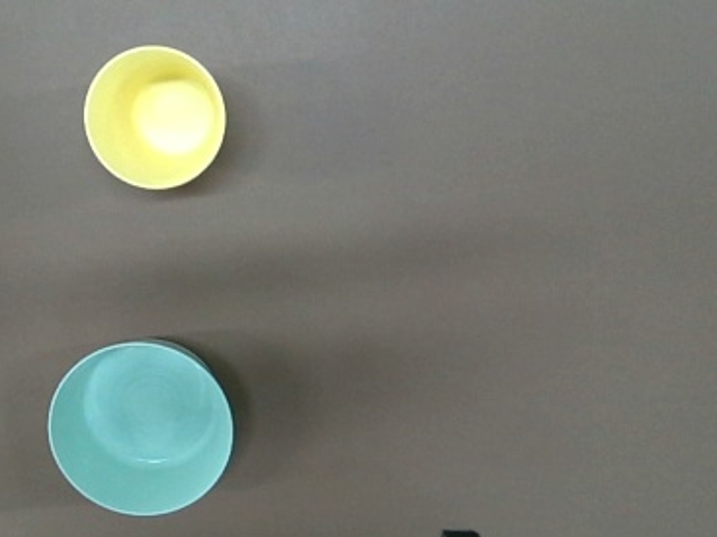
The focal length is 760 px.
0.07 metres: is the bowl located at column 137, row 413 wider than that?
yes
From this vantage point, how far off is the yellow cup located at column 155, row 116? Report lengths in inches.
18.6 inches
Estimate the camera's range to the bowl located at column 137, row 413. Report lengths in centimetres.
52.0 centimetres
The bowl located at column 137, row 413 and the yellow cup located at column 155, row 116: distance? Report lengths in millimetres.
202 millimetres
